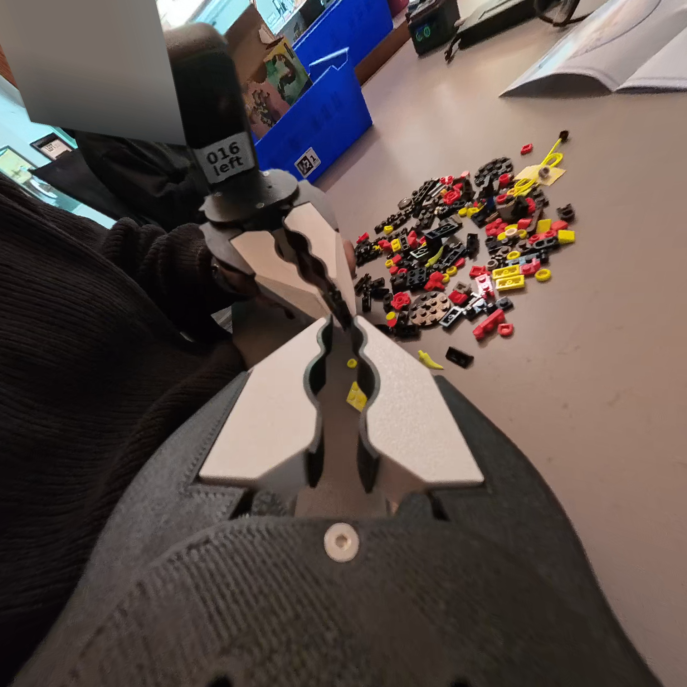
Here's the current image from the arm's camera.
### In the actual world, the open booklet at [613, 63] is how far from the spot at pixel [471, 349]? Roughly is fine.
The estimated distance from the spot at pixel [471, 349] to the open booklet at [613, 63] is 0.27 m.

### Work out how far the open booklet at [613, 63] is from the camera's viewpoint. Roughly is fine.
Along the camera's viewing axis, the open booklet at [613, 63] is 0.23 m out.

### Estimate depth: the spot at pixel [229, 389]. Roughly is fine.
The spot at pixel [229, 389] is at a depth of 0.09 m.

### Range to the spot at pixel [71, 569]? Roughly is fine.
From the viewpoint of this photo, the spot at pixel [71, 569] is 0.15 m away.

